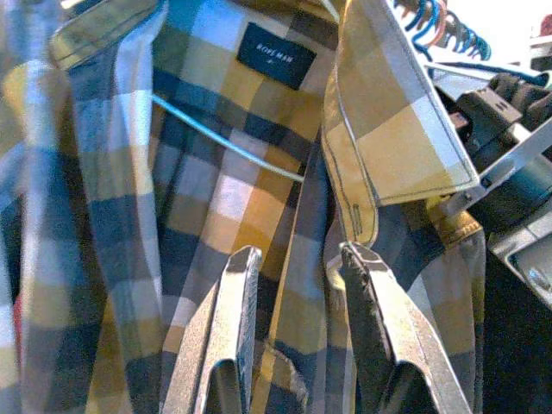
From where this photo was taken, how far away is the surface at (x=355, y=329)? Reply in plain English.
About 0.094 metres from the camera.

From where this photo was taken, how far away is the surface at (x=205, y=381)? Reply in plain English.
About 0.067 metres from the camera.

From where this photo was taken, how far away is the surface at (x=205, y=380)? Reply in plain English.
About 0.066 metres from the camera.

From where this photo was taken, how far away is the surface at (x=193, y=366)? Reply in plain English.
About 0.069 metres from the camera.

